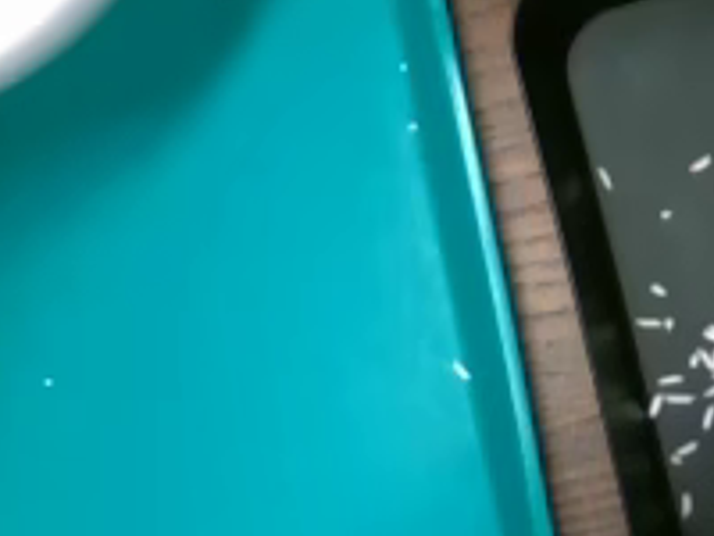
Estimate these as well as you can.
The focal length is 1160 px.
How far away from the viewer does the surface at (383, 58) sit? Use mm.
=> 342 mm from the camera.
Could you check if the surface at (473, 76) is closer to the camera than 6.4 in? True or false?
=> false
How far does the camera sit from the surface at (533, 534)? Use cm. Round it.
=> Close to 31 cm.
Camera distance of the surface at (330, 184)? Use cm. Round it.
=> I'd say 34 cm.
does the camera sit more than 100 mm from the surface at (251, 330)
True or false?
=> true
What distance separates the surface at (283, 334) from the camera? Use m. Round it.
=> The depth is 0.35 m.
